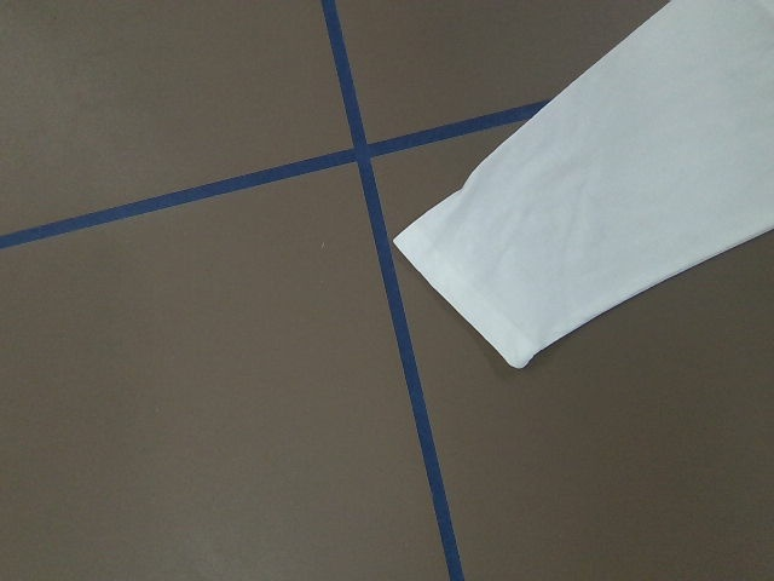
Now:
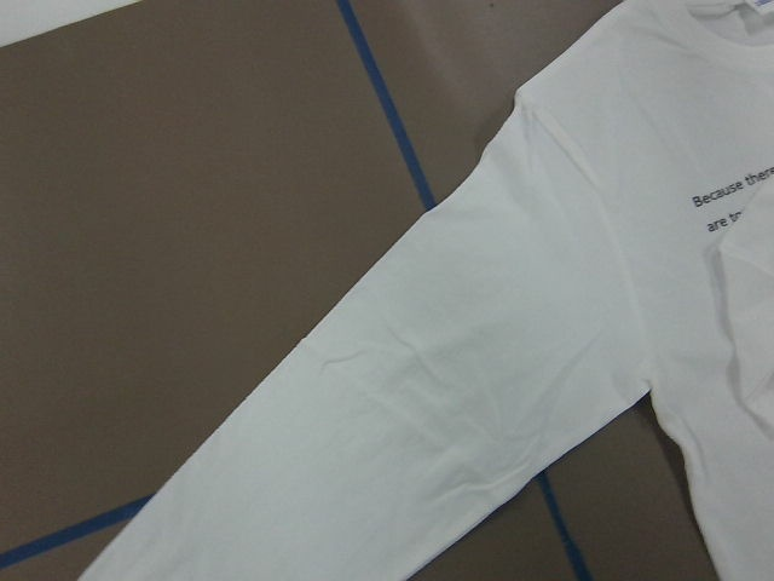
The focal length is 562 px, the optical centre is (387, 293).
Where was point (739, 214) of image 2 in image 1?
out of view
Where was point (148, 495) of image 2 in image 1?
[541, 98]
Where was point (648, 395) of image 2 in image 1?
out of view
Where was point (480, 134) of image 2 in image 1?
out of view
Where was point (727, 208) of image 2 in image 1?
out of view
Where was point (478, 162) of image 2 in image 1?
out of view
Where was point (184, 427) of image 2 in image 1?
[583, 37]
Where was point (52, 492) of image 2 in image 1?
[447, 82]
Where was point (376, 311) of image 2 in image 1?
out of view
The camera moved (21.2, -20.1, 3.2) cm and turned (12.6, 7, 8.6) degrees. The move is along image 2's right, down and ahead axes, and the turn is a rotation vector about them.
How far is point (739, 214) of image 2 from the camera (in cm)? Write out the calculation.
Same point in image 1: out of view, so can't triangulate
Estimated depth ≈ 45.4 cm
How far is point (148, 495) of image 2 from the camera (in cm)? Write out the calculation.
Same point in image 1: (541, 98)
Lens distortion: small
Without the rotation = (541, 98) rotated by (-12.6, -7, -8.6) degrees = (444, 217)
Shift in x = 444 − 148 = 296 px
Pixels from centre = 444 − 387 = 57 px
Depth = (focal length × move right − pixels from centre × move ahead) ÷ shift = (562 × 21.2 − 57 × 3.2) ÷ 296 = (11914.4 − 182.4) ÷ 296 = 11732 ÷ 296 = 39.6 cm
